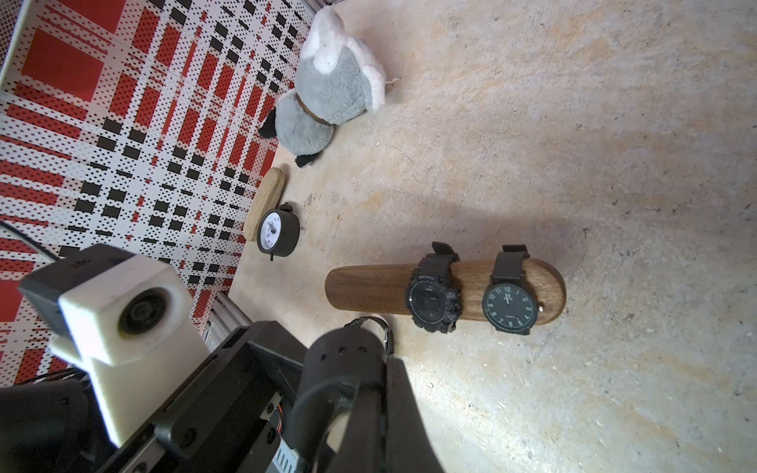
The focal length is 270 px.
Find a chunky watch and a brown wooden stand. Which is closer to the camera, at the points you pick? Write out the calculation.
Chunky watch: at (432, 293), depth ~ 24.1 cm
Brown wooden stand: at (361, 288), depth ~ 30.7 cm
Compare the depths: 24.1 < 30.7
Closer: chunky watch
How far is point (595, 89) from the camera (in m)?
0.286
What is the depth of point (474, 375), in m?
0.297
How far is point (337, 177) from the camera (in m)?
0.498
